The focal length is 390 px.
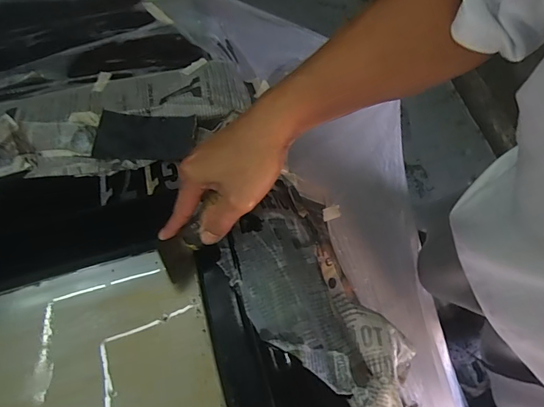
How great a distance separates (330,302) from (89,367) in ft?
0.774

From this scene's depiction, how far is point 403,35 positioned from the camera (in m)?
0.317

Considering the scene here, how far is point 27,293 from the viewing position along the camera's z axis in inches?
14.76

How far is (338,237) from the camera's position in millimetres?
611

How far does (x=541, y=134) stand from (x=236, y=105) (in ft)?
1.143

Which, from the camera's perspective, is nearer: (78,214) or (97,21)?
(78,214)

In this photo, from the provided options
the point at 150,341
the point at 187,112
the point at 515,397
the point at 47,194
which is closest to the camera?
the point at 150,341

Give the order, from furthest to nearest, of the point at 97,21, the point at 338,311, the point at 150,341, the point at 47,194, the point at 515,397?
1. the point at 97,21
2. the point at 515,397
3. the point at 47,194
4. the point at 338,311
5. the point at 150,341

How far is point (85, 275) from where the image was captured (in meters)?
0.382

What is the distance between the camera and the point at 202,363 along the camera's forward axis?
13.42 inches

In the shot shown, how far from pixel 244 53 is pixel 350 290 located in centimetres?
44.9

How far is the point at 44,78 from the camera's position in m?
0.605

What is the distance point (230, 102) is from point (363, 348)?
342 mm

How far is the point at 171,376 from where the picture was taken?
33.4cm

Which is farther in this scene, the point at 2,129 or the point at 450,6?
the point at 2,129

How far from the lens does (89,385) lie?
338mm

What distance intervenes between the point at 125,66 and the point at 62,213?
29.1 cm

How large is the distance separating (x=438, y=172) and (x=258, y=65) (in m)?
1.651

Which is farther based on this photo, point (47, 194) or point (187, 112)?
point (187, 112)

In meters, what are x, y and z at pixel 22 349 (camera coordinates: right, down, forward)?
(-0.223, 0.130, 0.350)

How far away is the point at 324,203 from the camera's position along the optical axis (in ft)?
1.978

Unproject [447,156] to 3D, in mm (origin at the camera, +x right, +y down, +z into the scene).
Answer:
(932, -247, 2078)

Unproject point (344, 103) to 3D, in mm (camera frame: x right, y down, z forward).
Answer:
(62, -86, 337)
